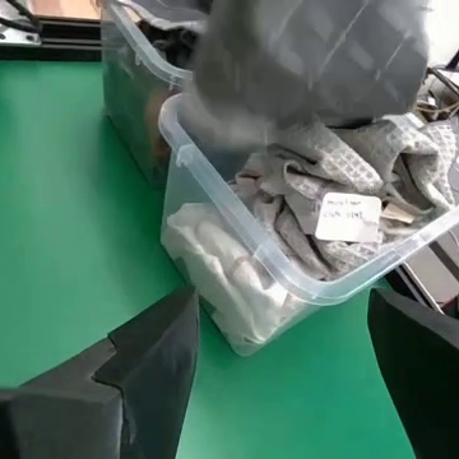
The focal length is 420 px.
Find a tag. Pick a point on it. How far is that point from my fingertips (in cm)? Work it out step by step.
Where the fingertips would meet: at (286, 300), depth ≈ 10.9 cm
Tag: at (349, 211), depth ≈ 22.9 cm
Forward = object depth - fingertip depth = 22.9 - 10.9 = 12.0 cm
Right of the fingertips ≈ 4.6 cm
Down from the fingertips ≈ -2.9 cm
Distance = √(forward² + right² + down²) = √(12.0² + 4.6² + (-2.9)²) = 13.2 cm
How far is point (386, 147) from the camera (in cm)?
24.2
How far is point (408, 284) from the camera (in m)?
0.446
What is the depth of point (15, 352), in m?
0.265
